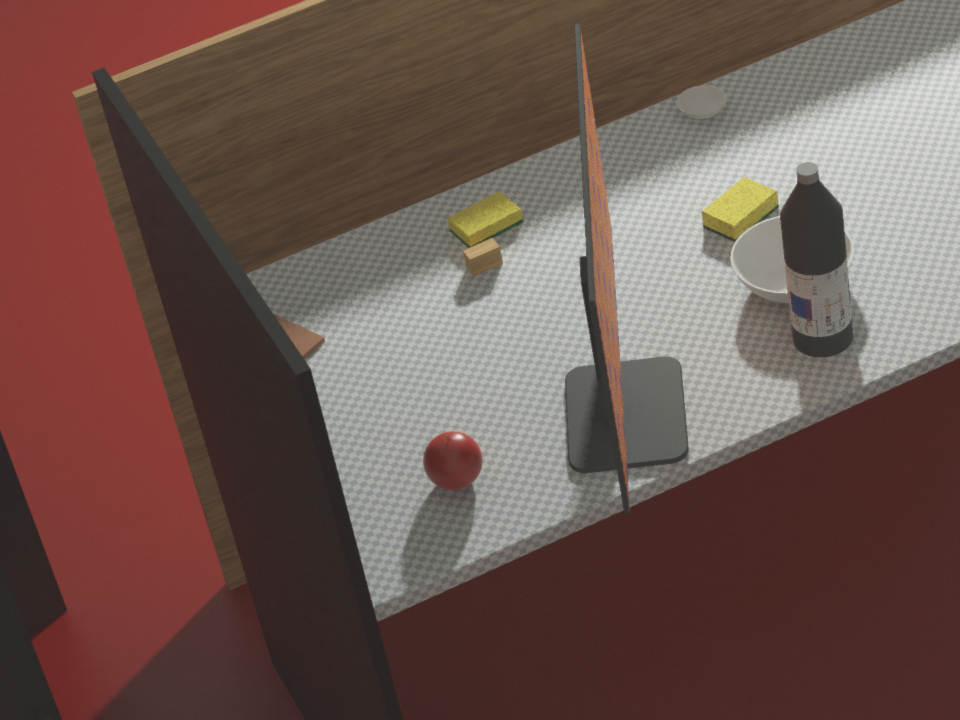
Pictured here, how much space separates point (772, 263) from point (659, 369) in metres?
0.28

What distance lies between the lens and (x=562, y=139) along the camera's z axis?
15.208 ft

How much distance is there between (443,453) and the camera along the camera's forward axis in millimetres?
3729

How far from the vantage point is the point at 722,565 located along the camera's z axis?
475.1 cm

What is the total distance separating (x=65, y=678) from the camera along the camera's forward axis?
479.2 cm

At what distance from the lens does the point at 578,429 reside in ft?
12.52

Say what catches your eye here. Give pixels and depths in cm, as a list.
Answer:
- bottle [816, 267]: 375.3 cm

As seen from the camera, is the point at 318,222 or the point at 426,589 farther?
the point at 318,222

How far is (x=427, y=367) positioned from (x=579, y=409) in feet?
0.87

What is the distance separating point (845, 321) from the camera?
383.8 cm

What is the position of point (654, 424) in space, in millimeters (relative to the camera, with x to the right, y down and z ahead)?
(247, 91, 3799)

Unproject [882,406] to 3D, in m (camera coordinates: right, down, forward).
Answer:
(0.749, 0.087, 4.990)

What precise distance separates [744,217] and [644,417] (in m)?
0.43

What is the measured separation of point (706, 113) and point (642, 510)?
88.7cm

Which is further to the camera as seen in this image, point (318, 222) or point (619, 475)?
point (318, 222)

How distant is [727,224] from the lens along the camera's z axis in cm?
407.3

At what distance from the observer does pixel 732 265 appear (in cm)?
396.2

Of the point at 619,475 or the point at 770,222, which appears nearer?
the point at 619,475
